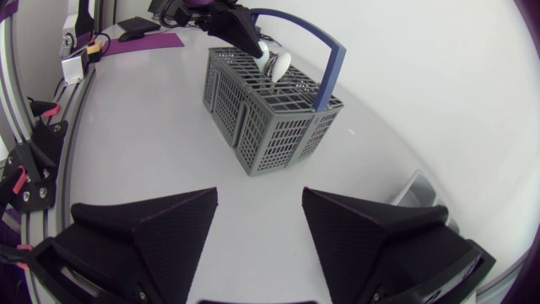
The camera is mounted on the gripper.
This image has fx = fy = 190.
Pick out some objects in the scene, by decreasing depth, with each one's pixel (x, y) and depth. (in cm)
1. black keyboard: [136, 24], 75.1 cm
2. purple mat: [159, 40], 62.3 cm
3. black computer mouse: [129, 35], 56.8 cm

